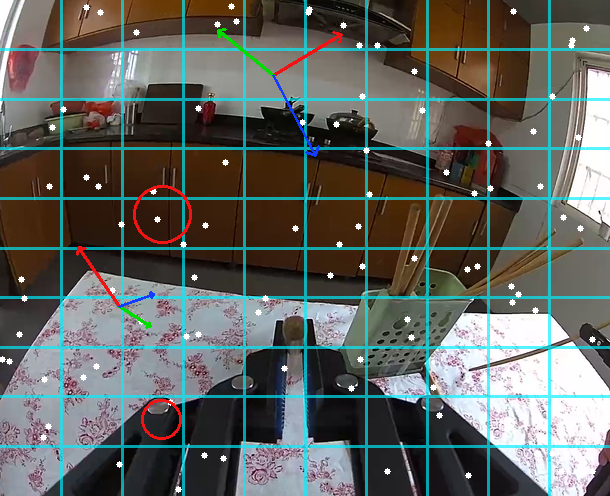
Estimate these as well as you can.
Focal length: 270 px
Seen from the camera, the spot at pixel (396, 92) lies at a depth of 65.8in.
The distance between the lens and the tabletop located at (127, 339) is 11.1in.
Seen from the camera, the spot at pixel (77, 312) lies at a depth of 11.3in.
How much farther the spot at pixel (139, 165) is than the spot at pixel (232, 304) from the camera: 31.2in.
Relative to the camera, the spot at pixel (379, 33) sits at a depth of 49.2in.
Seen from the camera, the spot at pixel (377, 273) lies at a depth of 66.8in.
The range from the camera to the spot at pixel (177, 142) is 46.1in.
